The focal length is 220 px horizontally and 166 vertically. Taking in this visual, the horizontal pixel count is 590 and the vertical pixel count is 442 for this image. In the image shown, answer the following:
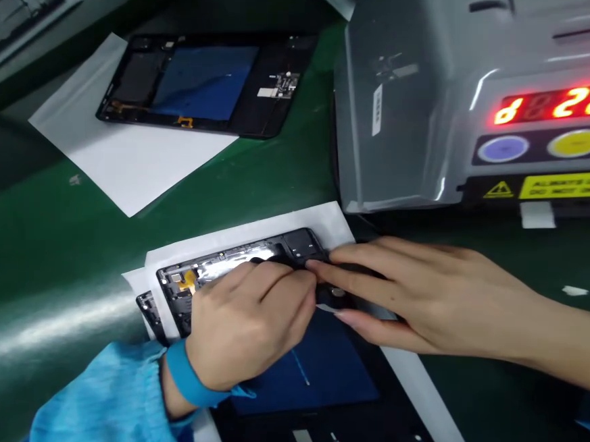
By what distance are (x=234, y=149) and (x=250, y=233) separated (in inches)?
4.71

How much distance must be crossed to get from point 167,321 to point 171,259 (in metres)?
0.08

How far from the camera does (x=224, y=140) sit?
227 millimetres

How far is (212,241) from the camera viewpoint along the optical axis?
19.3 centimetres

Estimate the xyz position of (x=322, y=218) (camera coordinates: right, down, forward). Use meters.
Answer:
(0.022, -0.002, 0.204)

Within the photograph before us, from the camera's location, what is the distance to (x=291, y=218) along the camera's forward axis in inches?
7.93

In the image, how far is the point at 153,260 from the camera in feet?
0.64

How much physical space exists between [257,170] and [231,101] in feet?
0.37

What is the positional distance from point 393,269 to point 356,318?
4.9cm

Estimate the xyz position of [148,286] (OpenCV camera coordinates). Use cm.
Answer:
(-14.7, 8.9, 19.0)

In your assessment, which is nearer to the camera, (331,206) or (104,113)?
(331,206)

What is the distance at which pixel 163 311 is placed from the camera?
0.610ft

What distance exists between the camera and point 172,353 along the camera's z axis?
0.15 metres

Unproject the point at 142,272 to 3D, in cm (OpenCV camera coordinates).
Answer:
(-15.6, 7.2, 19.3)

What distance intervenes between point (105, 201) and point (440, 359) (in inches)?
14.71

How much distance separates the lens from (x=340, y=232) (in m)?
0.20

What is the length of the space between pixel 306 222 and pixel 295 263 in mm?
49

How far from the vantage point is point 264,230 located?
0.20 meters

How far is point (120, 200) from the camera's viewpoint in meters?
0.21
